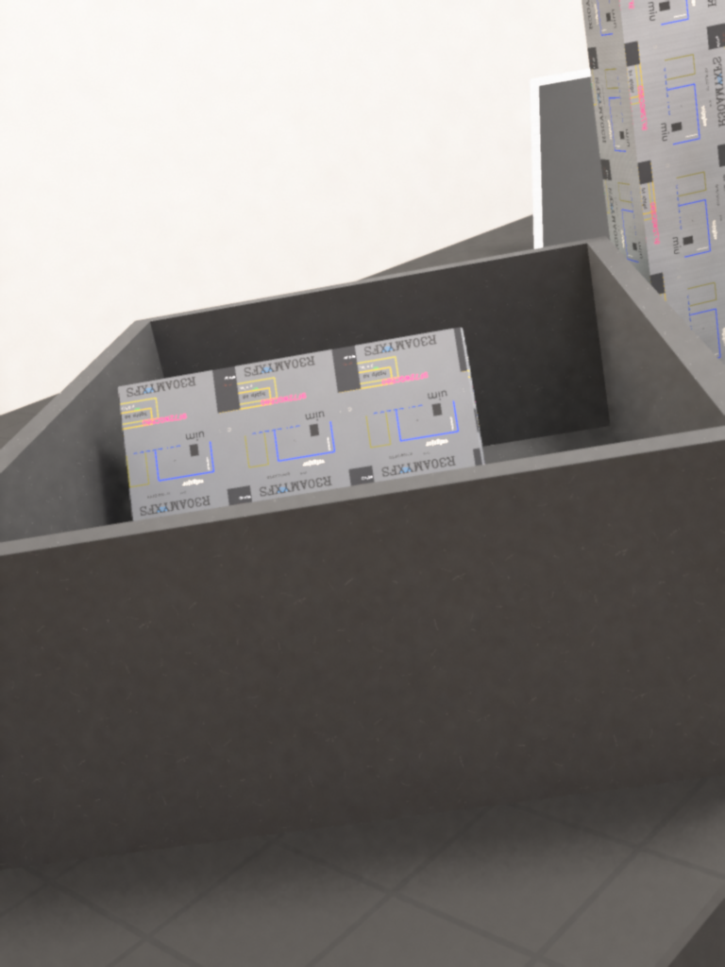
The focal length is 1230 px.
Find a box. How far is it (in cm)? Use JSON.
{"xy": [300, 424], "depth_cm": 60.5}
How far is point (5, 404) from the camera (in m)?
2.944
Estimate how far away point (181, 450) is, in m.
0.611
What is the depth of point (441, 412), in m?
0.597
